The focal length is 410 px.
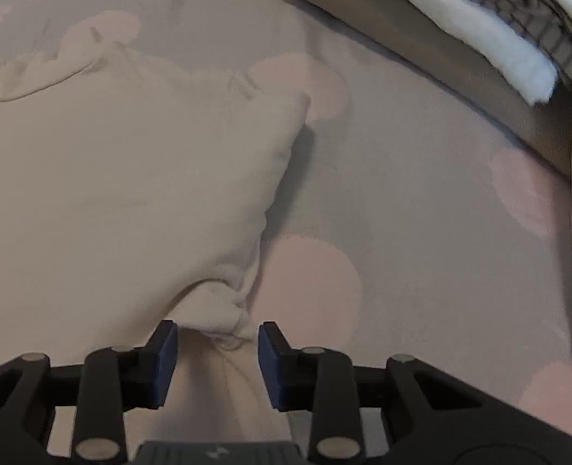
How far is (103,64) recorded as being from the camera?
0.272m

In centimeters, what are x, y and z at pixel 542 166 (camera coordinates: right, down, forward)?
(19.5, -4.8, 26.2)

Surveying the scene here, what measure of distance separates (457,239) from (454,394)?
0.170m

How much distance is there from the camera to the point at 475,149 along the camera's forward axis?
0.860 feet

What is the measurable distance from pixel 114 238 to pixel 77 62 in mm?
165

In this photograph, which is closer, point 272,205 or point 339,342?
point 339,342

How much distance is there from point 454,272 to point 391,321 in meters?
0.050

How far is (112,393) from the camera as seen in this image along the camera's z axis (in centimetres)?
7.1

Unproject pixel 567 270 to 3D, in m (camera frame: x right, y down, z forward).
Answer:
(0.190, 0.024, 0.226)

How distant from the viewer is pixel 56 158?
0.237 metres

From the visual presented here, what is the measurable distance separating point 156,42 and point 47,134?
0.120 m

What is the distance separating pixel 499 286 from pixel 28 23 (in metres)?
0.465

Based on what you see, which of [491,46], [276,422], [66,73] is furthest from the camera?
[66,73]

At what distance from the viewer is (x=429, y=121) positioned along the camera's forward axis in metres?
0.270

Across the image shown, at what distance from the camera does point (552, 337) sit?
0.206m

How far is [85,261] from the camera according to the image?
20.7cm

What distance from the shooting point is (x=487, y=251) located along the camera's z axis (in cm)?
22.9

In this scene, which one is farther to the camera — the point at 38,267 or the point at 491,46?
the point at 491,46

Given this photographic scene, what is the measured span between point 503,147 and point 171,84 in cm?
24.5

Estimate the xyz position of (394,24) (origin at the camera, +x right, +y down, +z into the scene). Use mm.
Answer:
(87, -155, 275)

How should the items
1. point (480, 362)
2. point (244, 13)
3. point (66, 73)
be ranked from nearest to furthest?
1. point (480, 362)
2. point (66, 73)
3. point (244, 13)

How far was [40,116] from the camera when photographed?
25.2 cm
